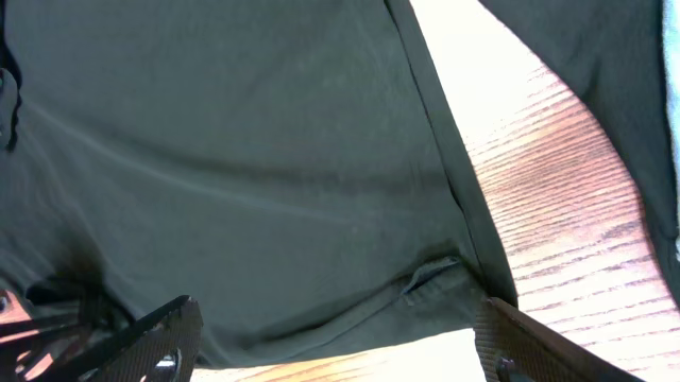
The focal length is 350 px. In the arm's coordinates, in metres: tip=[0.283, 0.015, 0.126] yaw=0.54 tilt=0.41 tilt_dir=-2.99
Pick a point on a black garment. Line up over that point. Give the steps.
Black garment: pixel (237, 173)
Spot straight below the gripper: (418, 190)
Gap right in the image ≈ -0.140 m
Gap up in the image ≈ -0.004 m
Image right, in the arm's axes = (cos(yaw), sin(yaw)) = (cos(0.54), sin(0.54)) = (0.858, 0.514)
Image up, in the arm's axes = (-sin(yaw), cos(yaw)) = (-0.514, 0.858)
Move = gap right · image right + gap up · image up = -0.140 · (0.858, 0.514) + (-0.004) · (-0.514, 0.858) = (-0.118, -0.075) m
Goal = tip + move = (0.283, 0.015) + (-0.118, -0.075) = (0.165, -0.060) m
Length of the move = √((-0.118)² + (-0.075)²) = 0.140 m
Lined up before the move (within 0.02 m)? 0.140 ≥ 0.02, so no
